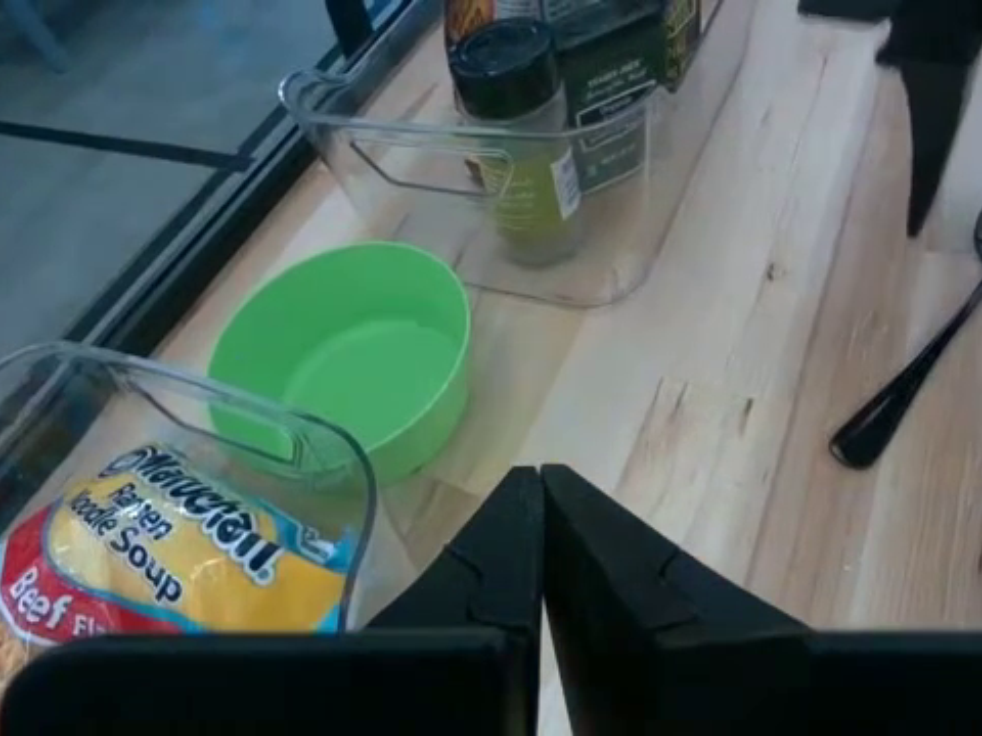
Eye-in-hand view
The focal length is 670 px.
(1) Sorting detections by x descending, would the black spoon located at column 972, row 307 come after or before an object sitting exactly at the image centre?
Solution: before
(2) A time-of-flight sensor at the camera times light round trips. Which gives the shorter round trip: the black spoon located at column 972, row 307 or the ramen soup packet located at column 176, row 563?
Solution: the ramen soup packet
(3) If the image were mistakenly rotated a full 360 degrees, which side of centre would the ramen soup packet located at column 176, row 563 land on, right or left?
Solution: left
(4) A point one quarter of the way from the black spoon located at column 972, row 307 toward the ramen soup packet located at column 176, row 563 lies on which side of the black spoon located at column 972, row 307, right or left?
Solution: left
